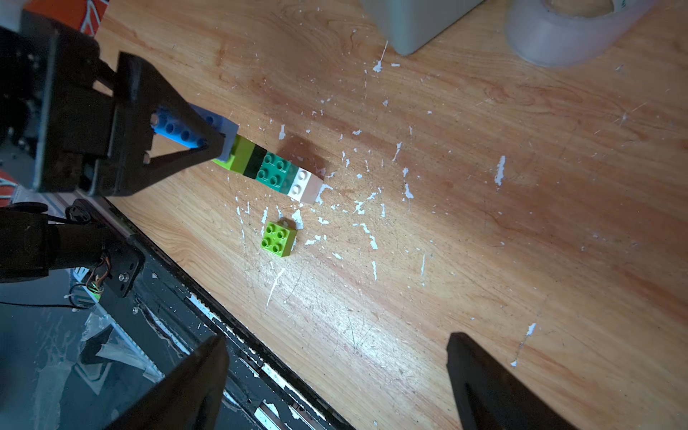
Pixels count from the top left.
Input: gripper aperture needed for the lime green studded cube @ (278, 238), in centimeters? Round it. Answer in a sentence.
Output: The breadth of the lime green studded cube @ (278, 238) is about 4cm.
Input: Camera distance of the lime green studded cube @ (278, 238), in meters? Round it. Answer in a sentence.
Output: The z-distance from the camera to the lime green studded cube @ (278, 238) is 0.28m.
